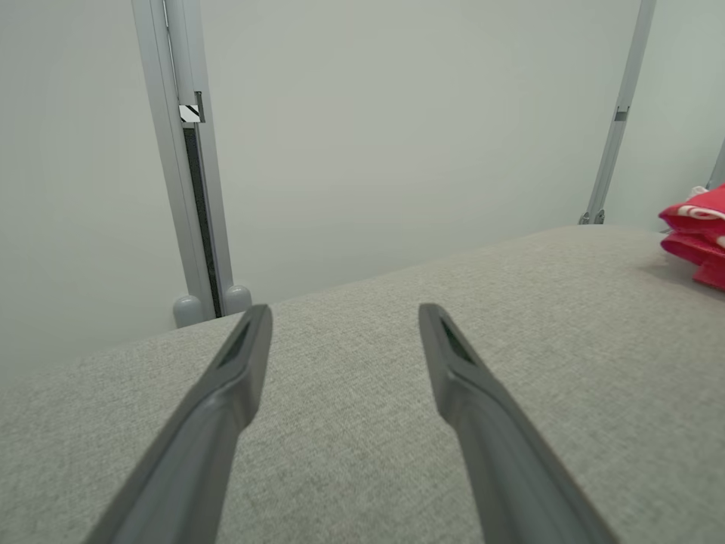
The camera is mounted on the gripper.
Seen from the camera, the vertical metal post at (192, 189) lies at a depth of 488 mm.
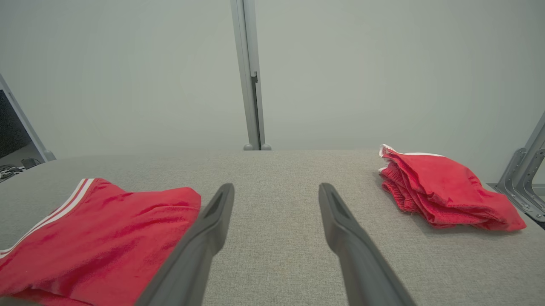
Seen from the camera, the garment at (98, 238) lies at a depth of 226 mm.
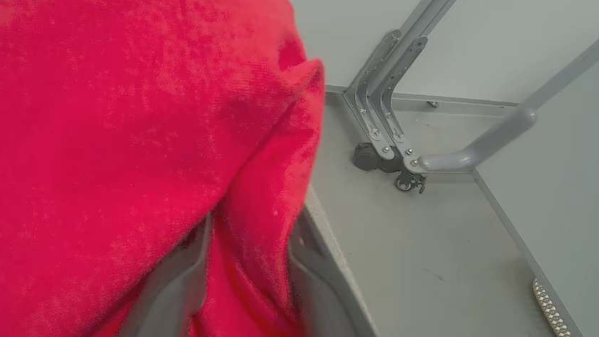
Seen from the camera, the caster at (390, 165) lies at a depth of 738 mm.
